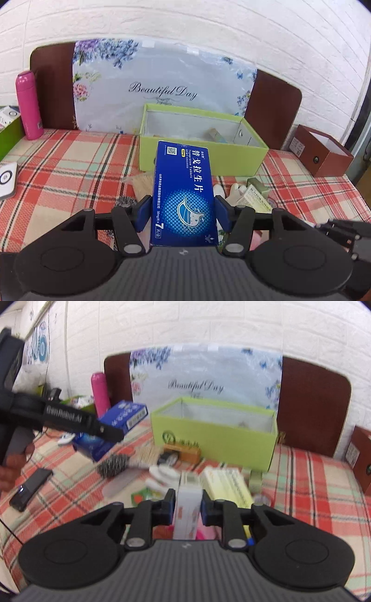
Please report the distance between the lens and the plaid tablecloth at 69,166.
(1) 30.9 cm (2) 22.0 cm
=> (1)
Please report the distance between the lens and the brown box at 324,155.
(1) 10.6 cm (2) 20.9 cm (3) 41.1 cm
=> (3)
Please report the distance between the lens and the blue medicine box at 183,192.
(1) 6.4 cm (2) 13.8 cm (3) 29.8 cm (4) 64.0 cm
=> (2)
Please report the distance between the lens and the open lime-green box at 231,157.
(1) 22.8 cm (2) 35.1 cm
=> (2)
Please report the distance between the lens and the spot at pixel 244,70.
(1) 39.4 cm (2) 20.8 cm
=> (1)
